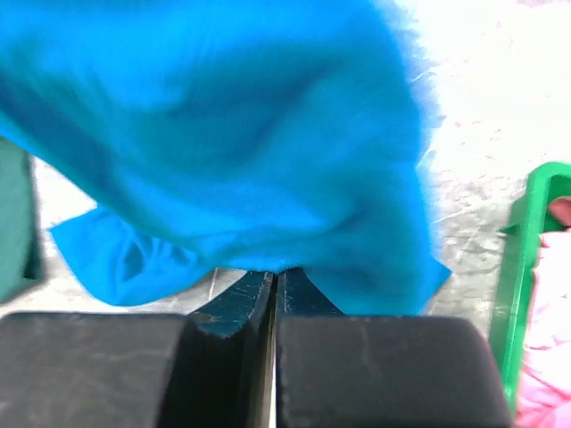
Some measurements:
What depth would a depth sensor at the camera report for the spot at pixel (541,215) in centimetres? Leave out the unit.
25.5

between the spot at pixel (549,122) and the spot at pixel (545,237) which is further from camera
spot at pixel (549,122)

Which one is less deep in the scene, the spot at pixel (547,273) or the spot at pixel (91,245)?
spot at pixel (547,273)

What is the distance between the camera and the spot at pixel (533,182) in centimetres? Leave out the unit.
26.3

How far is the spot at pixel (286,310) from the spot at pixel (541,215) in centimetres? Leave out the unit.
25.5

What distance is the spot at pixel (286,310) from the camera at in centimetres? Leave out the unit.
8.0

